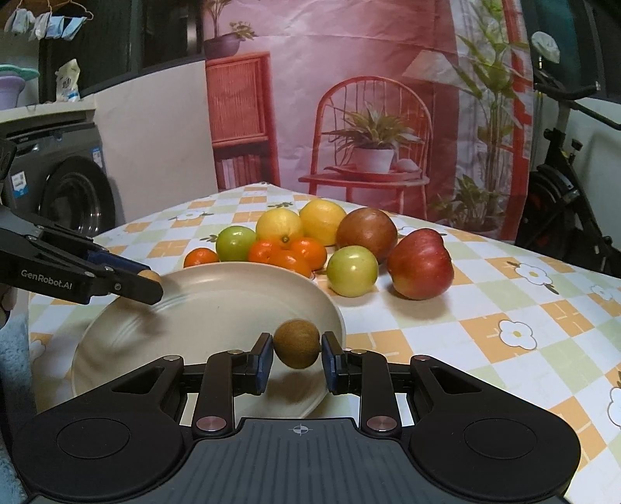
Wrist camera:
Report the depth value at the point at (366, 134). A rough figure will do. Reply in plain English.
The estimated depth of the point at (366, 134) from the camera is 34 in.
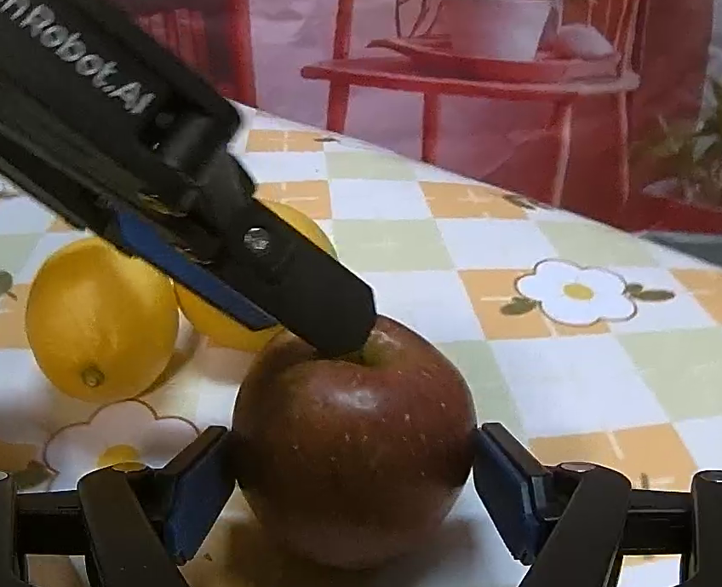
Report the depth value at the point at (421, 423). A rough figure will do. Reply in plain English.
The estimated depth of the point at (421, 423) from the camera is 5 in.
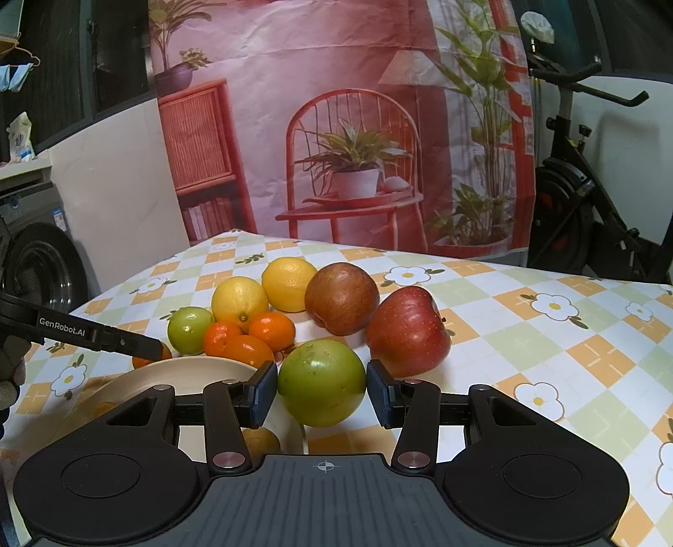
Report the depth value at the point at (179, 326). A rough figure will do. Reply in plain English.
The estimated depth of the point at (179, 326) from the camera is 10 in.
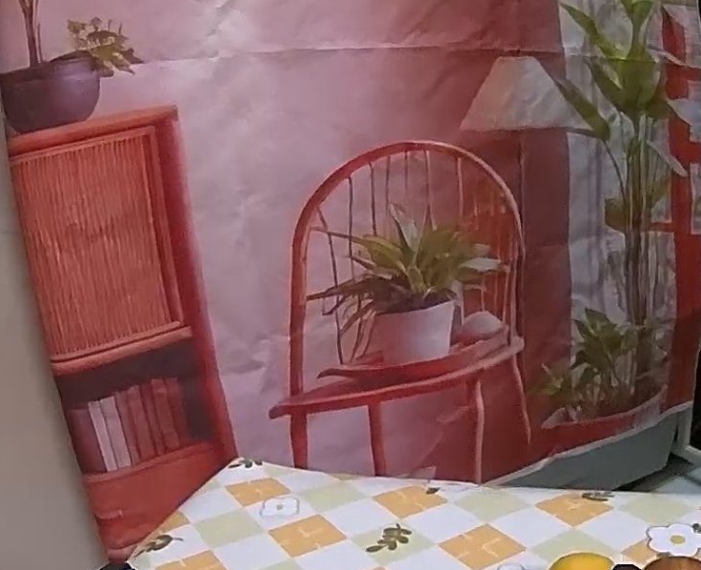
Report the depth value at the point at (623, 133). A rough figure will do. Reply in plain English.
The estimated depth of the point at (623, 133) from the camera is 48 in.
